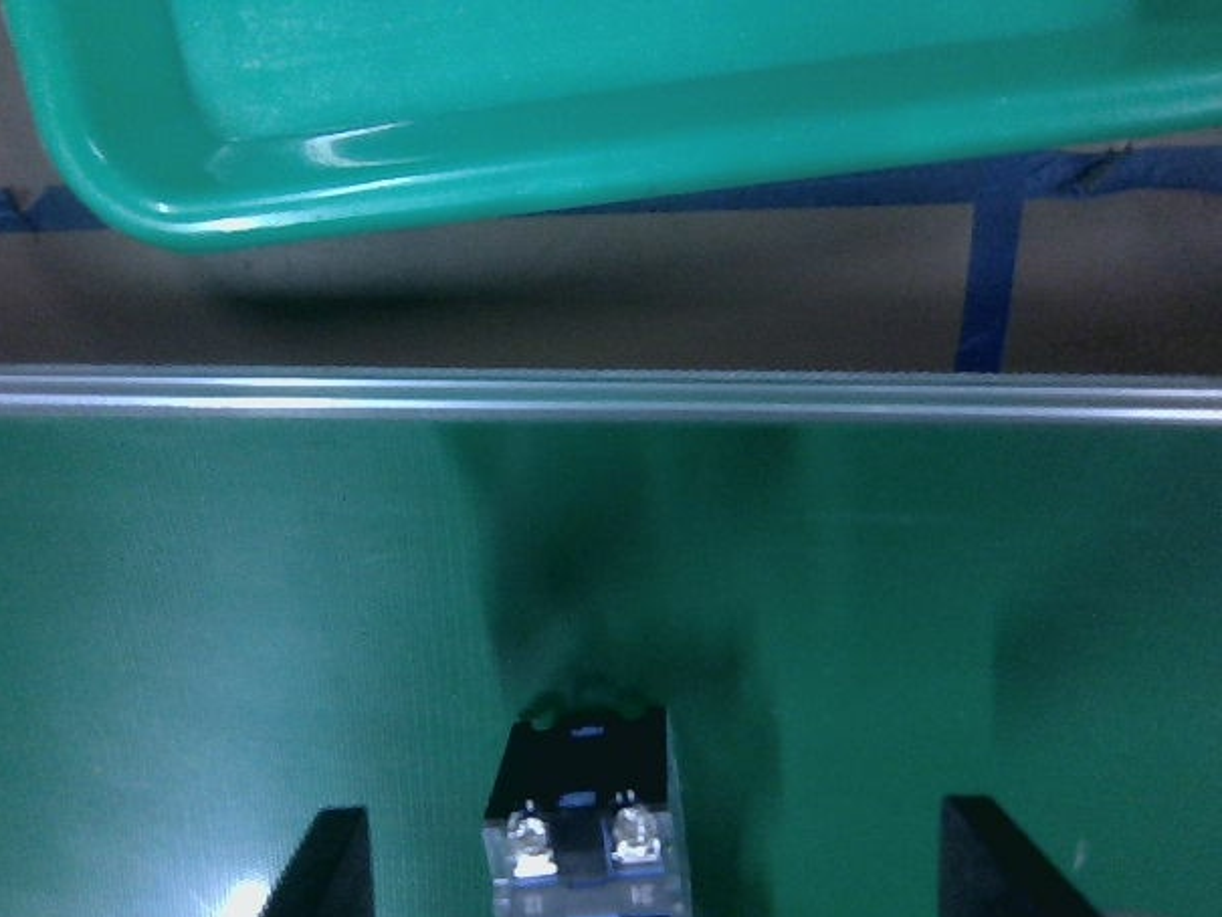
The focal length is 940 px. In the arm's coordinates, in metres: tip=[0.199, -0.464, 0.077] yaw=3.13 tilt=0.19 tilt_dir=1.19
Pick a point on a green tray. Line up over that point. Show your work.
Green tray: pixel (209, 122)
Spot straight below the gripper: (648, 822)
Offset right in the picture ≈ -0.094 m
Offset up in the picture ≈ 0.120 m
Picture right, in the arm's axes = (cos(yaw), sin(yaw)) = (cos(3.13), sin(3.13)) = (-1.000, 0.012)
Picture up, in the arm's axes = (-sin(yaw), cos(yaw)) = (-0.012, -1.000)
Move = offset right * picture right + offset up * picture up = -0.094 * (-1.000, 0.012) + 0.120 * (-0.012, -1.000) = (0.093, -0.121) m
Target = tip + move = (0.199, -0.464) + (0.093, -0.121) = (0.292, -0.585) m
Distance to move = sqrt(0.093^2 + (-0.121)^2) = 0.153 m
Already lined up (within 0.02 m)? 0.153 >= 0.02, so no
